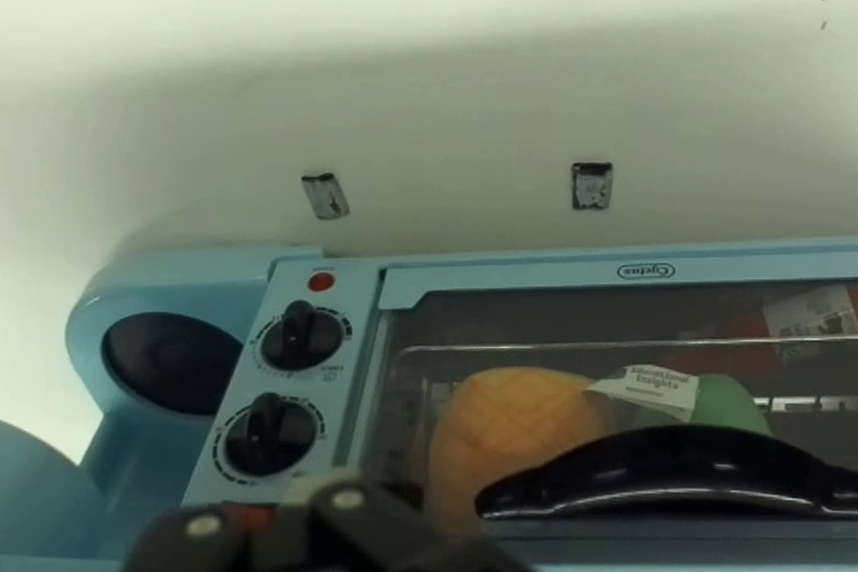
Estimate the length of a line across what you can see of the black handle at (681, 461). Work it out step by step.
Actual span: about 2.5 cm
Endpoints: (681, 425), (681, 505)
Span in pixels = 505 - 425 = 80 px
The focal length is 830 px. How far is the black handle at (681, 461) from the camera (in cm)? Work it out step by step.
Distance = focal length * actual span / span in pixels = 830 * 2.5 / 80 = 25.9 cm
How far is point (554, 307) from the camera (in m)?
0.372
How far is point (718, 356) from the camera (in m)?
0.345
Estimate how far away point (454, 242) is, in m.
0.438
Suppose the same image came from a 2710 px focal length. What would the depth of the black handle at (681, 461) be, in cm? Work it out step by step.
Distance = focal length * actual span / span in pixels = 2710 * 2.5 / 80 = 84.7 cm
